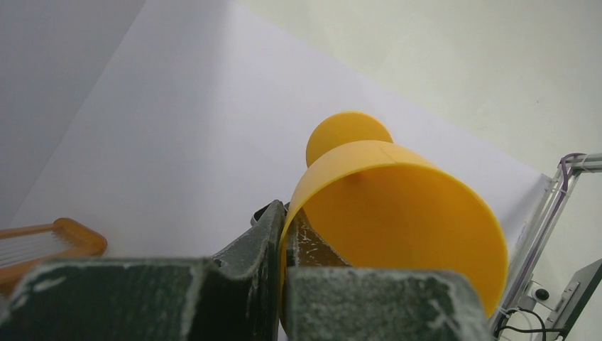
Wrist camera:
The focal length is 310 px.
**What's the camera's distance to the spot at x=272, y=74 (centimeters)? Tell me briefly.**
Close to 67.5 cm.

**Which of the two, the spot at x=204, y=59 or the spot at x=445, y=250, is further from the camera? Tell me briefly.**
Probably the spot at x=204, y=59.

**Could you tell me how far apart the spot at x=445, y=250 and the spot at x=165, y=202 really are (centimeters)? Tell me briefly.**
61.3 cm

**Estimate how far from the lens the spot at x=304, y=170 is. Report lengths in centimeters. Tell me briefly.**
Looks like 66.9 cm.

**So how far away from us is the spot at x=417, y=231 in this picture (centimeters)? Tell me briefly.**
15.9 cm, roughly.

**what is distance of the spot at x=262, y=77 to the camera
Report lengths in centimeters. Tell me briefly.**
67.2 cm or so.

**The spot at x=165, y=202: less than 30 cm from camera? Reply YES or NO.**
NO

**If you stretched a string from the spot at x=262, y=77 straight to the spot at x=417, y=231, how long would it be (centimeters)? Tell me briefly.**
Close to 58.5 cm.

